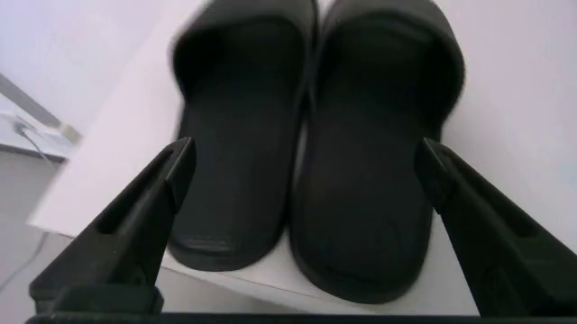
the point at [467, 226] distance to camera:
0.090 m
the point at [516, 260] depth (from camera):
0.069 m
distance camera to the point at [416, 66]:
0.180 m
